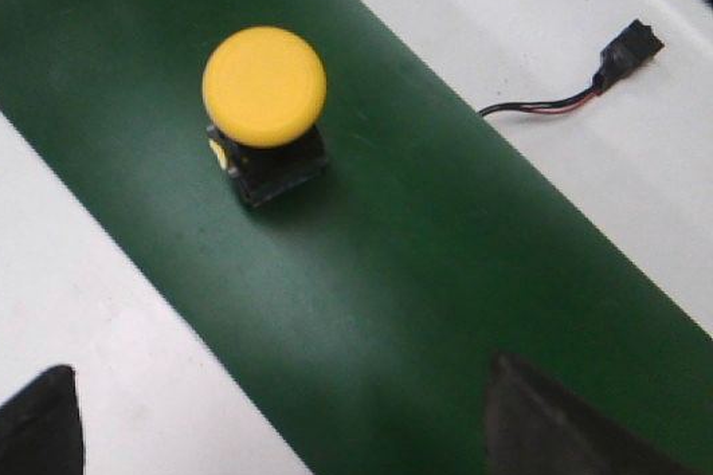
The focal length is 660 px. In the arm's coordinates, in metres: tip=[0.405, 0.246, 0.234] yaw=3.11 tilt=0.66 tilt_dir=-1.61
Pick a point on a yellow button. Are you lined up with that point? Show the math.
Yellow button: at (263, 78)
Spot straight below the gripper: (293, 423)
Offset right in the image ~ -0.006 m
Offset up in the image ~ 0.103 m
Image right, in the arm's axes = (cos(yaw), sin(yaw)) = (cos(3.11), sin(3.11)) = (-1.000, 0.032)
Image up, in the arm's axes = (-sin(yaw), cos(yaw)) = (-0.032, -1.000)
Move = offset right * image right + offset up * image up = -0.006 * (-1.000, 0.032) + 0.103 * (-0.032, -1.000) = (0.003, -0.103) m
New position = tip + move = (0.405, 0.246) + (0.003, -0.103) = (0.408, 0.143) m
Distance to move = sqrt(0.003**2 + (-0.103)**2) = 0.103 m
Lined up (within 0.02 m)? 0.103 >= 0.02, so no
